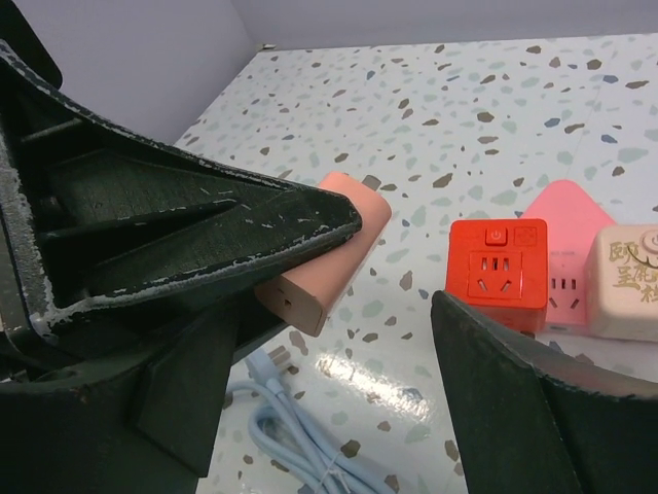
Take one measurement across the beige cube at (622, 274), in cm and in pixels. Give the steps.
True size: about 6.9 cm
Edge pixels: (622, 225), (622, 338)
Size in pixels = 338 - 225 = 113 px
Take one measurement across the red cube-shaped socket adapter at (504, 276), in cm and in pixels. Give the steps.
True size: about 5.8 cm
Edge pixels: (446, 276), (547, 276)
Size in pixels = 547 - 446 = 101 px
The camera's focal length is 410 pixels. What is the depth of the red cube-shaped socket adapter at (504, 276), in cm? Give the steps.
Depth = focal length * true size / size in pixels = 410 * 5.8 / 101 = 23.5 cm
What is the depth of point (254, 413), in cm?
32.7
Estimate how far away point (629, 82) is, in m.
0.411
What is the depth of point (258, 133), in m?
0.610
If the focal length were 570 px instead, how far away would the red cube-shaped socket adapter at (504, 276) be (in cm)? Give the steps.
Depth = focal length * true size / size in pixels = 570 * 5.8 / 101 = 32.7 cm
